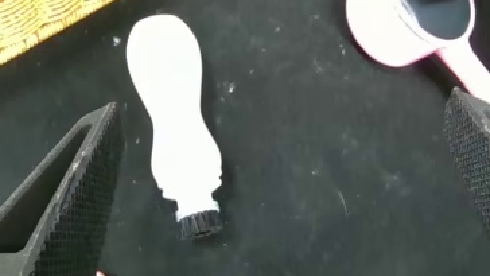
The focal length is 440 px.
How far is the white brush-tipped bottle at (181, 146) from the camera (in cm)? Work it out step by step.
True span ~ 14.7 cm
Edge pixels: (155, 15), (199, 236)
Apparent span = sqrt((199 - 155)**2 + (236 - 15)**2) = 225 px
Distance = focal length * true span / apparent span = 440 * 14.7 / 225 = 28.7 cm
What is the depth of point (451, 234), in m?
0.310
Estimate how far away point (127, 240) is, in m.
0.270
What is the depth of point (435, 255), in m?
0.301
